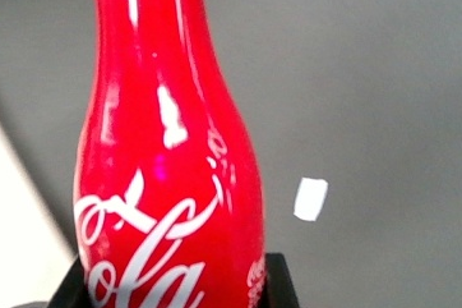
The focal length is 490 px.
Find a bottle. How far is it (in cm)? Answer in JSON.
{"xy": [167, 189], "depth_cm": 11.0}
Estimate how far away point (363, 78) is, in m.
0.353
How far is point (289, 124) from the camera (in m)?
0.352
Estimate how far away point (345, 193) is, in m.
0.357
